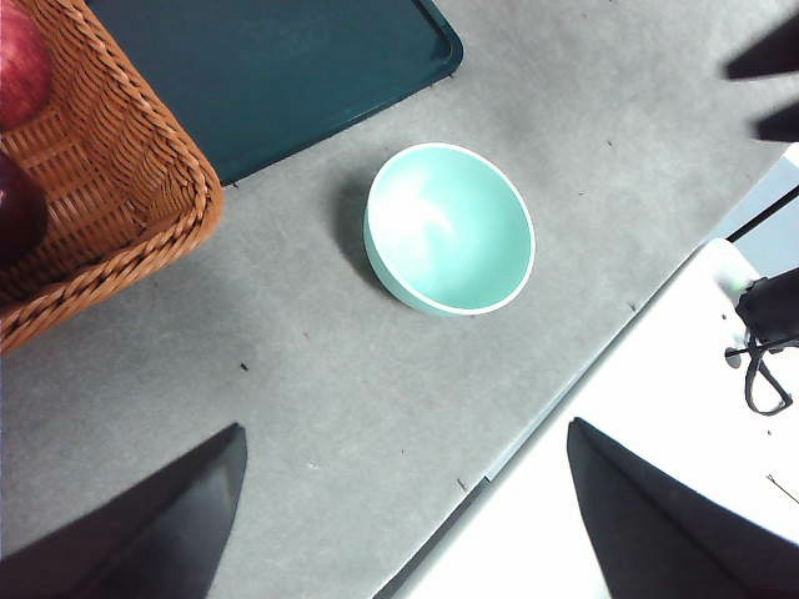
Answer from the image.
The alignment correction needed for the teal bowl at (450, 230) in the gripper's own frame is 30 millimetres right and 30 millimetres down.
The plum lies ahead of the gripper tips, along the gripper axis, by 161 millimetres.
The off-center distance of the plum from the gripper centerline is 184 millimetres left.
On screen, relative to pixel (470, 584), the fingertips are higher.
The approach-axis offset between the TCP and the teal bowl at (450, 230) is 317 millimetres.
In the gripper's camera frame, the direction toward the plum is up.
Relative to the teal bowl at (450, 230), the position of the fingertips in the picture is lower.
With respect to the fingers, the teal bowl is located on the right.
